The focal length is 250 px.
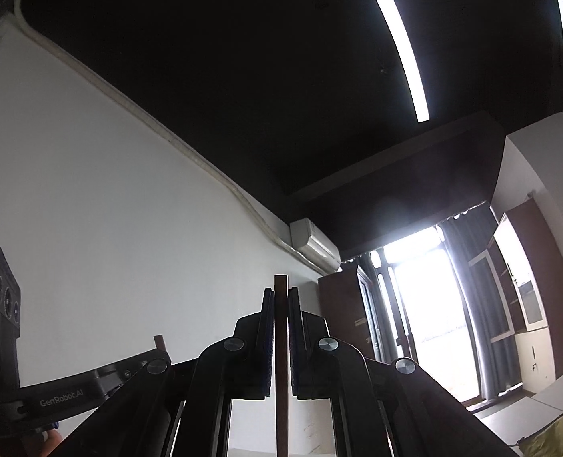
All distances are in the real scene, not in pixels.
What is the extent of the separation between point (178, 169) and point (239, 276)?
0.740 metres

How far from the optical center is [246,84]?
1.657 m

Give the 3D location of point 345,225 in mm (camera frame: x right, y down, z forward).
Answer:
(821, -40, 3085)

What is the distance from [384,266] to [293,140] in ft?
7.252

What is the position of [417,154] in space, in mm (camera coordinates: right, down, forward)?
(1506, -844, 2358)

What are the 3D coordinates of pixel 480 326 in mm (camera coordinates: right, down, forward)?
(2284, 1092, 1974)

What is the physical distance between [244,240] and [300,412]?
4.204 feet

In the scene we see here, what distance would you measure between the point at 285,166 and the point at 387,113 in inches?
45.65

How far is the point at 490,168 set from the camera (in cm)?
207.5

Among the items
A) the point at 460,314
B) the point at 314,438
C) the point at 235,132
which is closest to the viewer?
the point at 314,438

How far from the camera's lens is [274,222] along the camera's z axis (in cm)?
217.9

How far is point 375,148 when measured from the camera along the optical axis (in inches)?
90.04

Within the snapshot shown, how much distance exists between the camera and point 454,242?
2.595 m

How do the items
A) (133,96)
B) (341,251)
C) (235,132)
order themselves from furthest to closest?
(341,251), (235,132), (133,96)

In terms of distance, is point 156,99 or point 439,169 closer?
point 156,99

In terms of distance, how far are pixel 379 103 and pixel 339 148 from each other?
2.018 feet

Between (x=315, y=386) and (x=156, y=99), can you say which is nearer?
(x=315, y=386)

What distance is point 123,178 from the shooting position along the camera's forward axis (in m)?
0.962

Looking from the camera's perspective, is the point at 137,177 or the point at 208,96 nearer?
the point at 137,177

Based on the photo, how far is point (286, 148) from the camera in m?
2.261

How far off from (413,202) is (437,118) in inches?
44.42

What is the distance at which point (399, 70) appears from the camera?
1.672m

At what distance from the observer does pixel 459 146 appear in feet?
7.174
